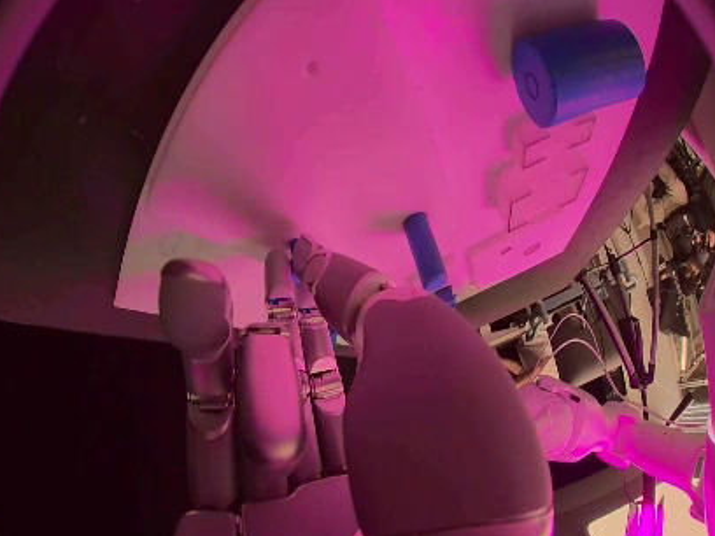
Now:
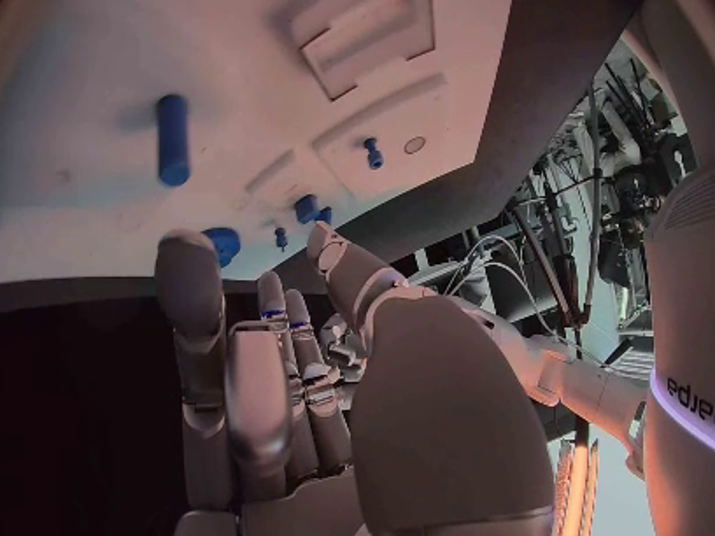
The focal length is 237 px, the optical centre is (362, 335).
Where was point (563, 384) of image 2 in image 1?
[632, 445]
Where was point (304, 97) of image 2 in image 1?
[480, 220]
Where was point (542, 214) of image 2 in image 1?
[605, 278]
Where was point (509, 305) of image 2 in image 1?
[573, 368]
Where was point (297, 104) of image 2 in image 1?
[473, 224]
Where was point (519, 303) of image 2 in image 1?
[584, 365]
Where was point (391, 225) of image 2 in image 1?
[485, 304]
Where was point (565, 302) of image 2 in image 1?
[631, 363]
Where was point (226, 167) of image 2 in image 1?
[404, 262]
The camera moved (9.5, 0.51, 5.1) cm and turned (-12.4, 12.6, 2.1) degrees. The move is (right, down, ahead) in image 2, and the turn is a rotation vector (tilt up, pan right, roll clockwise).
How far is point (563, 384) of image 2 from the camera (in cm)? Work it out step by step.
Match in image 1: (632, 445)
Lens distortion: too large to triangulate
Depth ≈ 37.2 cm
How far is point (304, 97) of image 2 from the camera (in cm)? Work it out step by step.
Match in image 1: (480, 220)
Lens distortion: too large to triangulate
Depth ≈ 12.2 cm
